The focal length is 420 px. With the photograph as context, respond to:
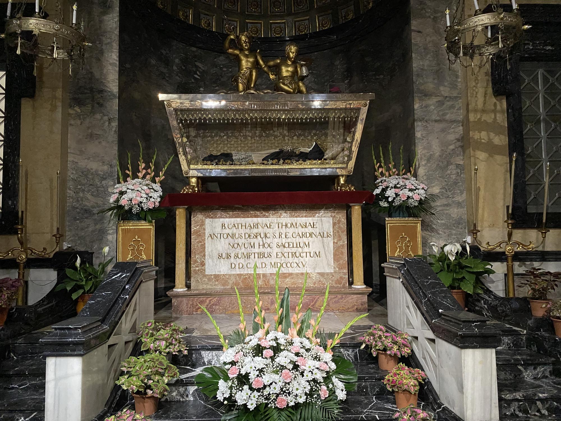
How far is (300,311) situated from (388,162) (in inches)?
145

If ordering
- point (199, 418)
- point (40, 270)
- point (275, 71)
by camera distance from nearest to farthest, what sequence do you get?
point (199, 418)
point (40, 270)
point (275, 71)

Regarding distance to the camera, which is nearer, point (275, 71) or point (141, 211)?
point (141, 211)

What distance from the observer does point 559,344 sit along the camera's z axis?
13.8 ft

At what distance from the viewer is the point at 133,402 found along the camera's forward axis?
3.65 metres

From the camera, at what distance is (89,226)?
675 cm

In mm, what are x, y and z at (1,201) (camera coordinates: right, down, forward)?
(-4400, -144, 6637)

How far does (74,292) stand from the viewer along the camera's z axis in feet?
18.6

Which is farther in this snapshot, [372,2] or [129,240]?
[372,2]

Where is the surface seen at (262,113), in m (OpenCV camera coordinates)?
(-0.28, -1.57, 6.81)

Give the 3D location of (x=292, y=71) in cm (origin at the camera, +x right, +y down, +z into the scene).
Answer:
(20, -235, 710)

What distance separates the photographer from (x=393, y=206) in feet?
20.4

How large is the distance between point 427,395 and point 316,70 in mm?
7198

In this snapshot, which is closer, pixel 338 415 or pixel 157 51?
pixel 338 415

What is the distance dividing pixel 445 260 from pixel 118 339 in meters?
4.15

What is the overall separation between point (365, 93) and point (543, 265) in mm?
3717

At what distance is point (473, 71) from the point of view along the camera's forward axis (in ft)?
21.6

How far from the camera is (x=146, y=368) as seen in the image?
3312mm

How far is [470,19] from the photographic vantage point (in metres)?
4.69

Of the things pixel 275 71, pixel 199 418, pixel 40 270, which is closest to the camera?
pixel 199 418

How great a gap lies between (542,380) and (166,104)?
5.97 metres

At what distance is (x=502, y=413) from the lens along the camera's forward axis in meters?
3.53

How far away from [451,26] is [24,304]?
6787 mm
